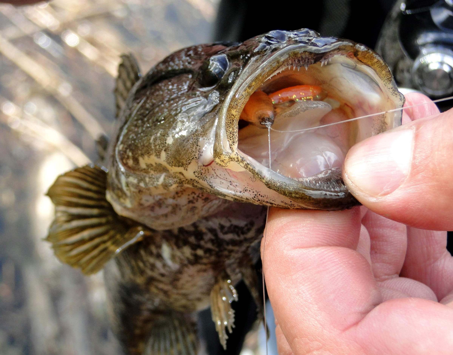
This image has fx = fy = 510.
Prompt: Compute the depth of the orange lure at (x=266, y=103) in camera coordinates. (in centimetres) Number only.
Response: 13.3

